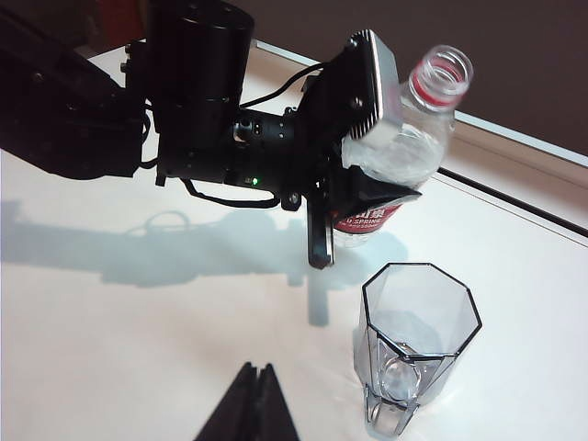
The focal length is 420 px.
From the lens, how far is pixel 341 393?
1.152ft

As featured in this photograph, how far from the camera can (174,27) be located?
227mm

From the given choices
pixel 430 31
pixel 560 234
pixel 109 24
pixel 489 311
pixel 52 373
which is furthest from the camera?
pixel 109 24

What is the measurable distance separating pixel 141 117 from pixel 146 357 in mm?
215

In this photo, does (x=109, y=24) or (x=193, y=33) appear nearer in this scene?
(x=193, y=33)

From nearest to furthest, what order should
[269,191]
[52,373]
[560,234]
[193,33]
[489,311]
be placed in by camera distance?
[193,33] → [269,191] → [52,373] → [489,311] → [560,234]

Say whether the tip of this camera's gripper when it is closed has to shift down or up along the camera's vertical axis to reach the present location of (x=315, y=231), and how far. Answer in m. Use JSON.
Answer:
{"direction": "up", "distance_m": 0.028}

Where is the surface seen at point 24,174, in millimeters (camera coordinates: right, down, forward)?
(-370, -61, 564)

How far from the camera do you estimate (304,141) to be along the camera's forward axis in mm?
285

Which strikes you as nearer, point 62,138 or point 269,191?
point 62,138

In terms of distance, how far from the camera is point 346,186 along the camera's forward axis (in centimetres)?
28.2

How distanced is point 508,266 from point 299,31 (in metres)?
0.56

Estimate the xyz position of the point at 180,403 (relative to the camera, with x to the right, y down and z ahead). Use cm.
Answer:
(-9.8, 15.2, 34.5)

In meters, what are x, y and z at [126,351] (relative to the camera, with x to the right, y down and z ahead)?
(-0.156, 0.119, 0.379)

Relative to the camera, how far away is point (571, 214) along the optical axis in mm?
511

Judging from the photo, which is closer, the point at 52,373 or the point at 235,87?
the point at 235,87

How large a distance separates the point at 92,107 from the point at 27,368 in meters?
0.25

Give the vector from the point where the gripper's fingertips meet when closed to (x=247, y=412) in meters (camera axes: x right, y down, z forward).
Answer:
(-0.002, 0.003, -0.009)

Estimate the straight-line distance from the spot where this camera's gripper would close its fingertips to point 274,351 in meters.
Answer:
0.29

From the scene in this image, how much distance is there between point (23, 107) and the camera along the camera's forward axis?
249 mm

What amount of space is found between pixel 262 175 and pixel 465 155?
404 millimetres

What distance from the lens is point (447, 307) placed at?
32.2 centimetres

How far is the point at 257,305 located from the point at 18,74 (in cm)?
27.0

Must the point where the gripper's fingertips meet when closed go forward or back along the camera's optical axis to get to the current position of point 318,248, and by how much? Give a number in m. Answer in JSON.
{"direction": "forward", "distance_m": 0.188}

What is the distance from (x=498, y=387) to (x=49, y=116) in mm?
394

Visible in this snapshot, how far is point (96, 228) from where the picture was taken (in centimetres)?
49.1

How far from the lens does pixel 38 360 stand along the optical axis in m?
0.37
